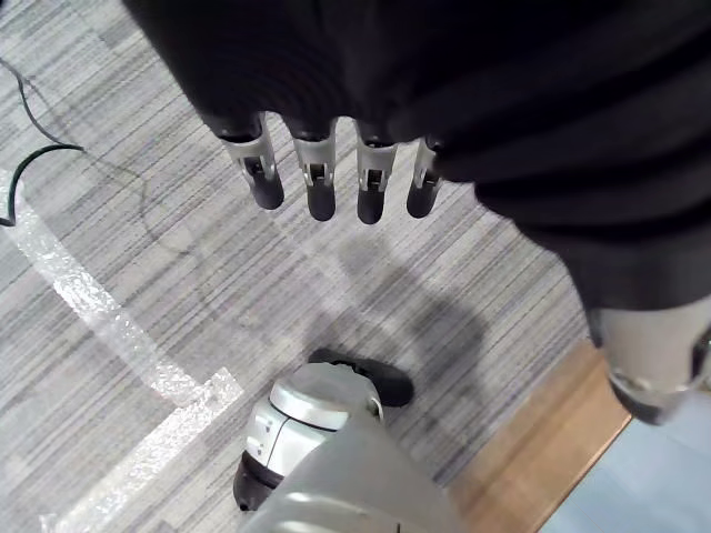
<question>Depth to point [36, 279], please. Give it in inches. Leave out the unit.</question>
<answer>20.6</answer>
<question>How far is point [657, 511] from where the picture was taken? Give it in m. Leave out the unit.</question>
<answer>0.335</answer>
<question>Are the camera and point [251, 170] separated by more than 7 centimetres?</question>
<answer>yes</answer>
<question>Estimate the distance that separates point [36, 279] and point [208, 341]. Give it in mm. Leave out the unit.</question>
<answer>276</answer>
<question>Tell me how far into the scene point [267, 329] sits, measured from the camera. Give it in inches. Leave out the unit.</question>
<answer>21.3</answer>
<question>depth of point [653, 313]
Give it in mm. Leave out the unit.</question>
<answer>59</answer>
